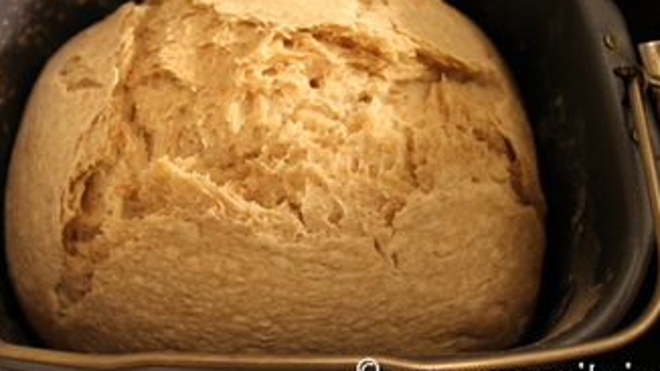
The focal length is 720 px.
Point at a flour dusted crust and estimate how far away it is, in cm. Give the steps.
Location: (278, 173)
Opposite edges: (11, 177), (533, 169)
Apparent size = √((533 - 11)² + (177 - 169)²) = 522 px
True size ≈ 14.0 cm
Depth = focal length · true size / apparent size = 720 · 14.0 / 522 = 19.3 cm
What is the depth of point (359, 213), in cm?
18.4
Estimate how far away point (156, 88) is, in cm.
20.2
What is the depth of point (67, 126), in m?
0.20
